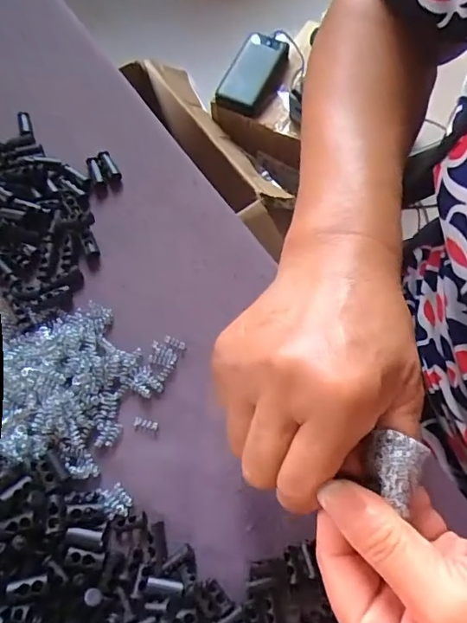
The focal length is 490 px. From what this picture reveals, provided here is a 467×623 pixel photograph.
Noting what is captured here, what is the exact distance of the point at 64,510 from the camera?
0.24 metres

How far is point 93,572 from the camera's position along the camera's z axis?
0.773 feet

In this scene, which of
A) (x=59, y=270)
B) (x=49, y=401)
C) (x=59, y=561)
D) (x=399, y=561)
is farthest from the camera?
(x=59, y=270)

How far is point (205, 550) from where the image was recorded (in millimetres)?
244

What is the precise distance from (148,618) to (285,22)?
181.2cm

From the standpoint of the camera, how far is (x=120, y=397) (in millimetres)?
277

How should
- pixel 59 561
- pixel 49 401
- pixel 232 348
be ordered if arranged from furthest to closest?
pixel 49 401 → pixel 59 561 → pixel 232 348

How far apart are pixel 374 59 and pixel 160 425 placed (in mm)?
235

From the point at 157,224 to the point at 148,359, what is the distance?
3.65 inches

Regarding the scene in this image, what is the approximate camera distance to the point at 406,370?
200 millimetres

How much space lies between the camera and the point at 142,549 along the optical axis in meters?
0.24

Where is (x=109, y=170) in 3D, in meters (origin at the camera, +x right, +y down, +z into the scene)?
(-0.086, -0.097, 0.338)

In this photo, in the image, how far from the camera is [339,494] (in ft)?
0.61

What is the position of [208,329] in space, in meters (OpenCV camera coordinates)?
(-0.015, 0.011, 0.292)

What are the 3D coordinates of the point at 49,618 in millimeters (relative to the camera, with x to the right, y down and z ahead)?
(-86, 144, 229)

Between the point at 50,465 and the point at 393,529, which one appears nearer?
the point at 393,529

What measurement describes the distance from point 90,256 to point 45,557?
0.17 m

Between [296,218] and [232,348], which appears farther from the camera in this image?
[296,218]

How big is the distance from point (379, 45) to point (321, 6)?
5.365 feet

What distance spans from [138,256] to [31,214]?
0.08 meters

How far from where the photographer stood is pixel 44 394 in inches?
10.66

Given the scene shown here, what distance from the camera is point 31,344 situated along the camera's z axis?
288 millimetres

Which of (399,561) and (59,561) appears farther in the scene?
(59,561)
